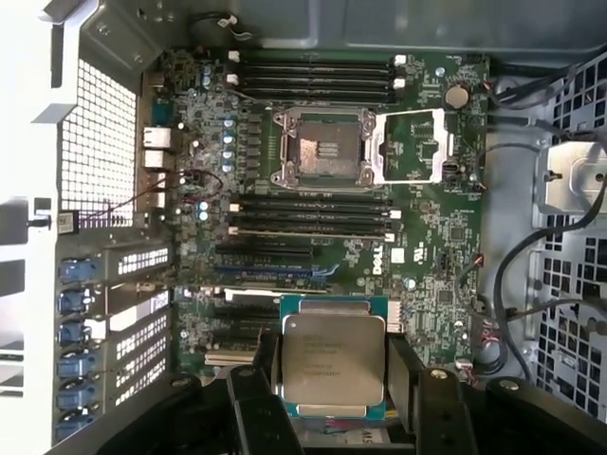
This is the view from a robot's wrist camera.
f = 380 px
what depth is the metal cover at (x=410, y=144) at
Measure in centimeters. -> Around 34.2 centimeters.
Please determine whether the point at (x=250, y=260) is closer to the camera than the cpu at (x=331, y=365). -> Nope.
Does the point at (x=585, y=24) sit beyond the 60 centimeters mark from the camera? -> Nope.
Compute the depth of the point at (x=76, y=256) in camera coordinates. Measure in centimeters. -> Around 24.0 centimeters.
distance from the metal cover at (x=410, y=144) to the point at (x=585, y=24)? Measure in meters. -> Around 0.156 meters.
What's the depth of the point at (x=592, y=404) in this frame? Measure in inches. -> Around 11.0 inches.
